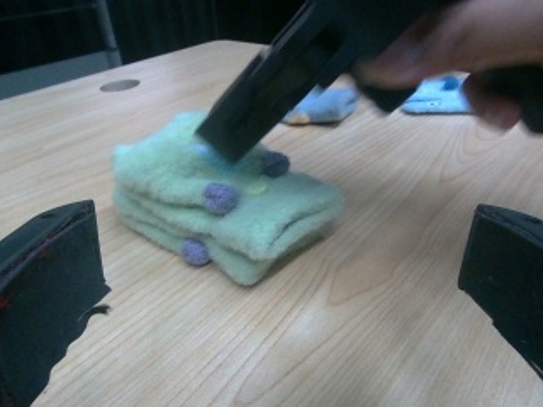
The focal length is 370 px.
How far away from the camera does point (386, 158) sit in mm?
269

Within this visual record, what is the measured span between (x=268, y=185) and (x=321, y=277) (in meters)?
0.051

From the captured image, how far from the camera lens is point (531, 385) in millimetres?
134

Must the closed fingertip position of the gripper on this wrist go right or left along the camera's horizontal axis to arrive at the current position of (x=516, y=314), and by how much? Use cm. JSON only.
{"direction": "right", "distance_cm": 4.9}

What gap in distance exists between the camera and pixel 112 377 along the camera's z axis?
5.30 inches

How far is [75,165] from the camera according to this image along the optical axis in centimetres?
27.7

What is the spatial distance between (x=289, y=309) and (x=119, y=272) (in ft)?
0.287

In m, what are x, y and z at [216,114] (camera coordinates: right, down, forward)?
(-0.023, -0.037, 0.151)

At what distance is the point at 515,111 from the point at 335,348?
0.381 feet

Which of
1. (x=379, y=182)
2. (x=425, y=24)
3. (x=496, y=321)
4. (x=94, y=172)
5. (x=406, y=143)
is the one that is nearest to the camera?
(x=496, y=321)

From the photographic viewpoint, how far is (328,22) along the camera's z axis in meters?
0.108

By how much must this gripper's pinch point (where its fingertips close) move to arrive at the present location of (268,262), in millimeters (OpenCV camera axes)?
(-4, 20, 54)

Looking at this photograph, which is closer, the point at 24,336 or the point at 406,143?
the point at 24,336

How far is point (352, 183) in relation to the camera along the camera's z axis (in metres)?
0.243

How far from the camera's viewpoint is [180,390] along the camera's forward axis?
0.131 meters

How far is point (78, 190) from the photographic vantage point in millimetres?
245

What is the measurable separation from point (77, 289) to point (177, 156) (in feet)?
0.385

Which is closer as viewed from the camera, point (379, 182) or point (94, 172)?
point (379, 182)

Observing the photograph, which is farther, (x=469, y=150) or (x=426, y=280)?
(x=469, y=150)

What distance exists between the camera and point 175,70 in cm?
48.9

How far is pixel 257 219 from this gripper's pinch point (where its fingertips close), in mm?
52

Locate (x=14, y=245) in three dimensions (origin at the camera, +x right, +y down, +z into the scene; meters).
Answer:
(-0.046, 0.007, 0.061)

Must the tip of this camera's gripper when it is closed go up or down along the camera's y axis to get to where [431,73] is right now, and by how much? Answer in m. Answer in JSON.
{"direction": "up", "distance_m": 0.051}

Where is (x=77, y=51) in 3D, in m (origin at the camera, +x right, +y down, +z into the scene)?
(-0.838, -0.655, 1.514)

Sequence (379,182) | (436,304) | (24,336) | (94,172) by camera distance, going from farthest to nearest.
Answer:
(94,172), (379,182), (436,304), (24,336)

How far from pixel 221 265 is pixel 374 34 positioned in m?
0.116

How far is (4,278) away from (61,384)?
4.05 inches
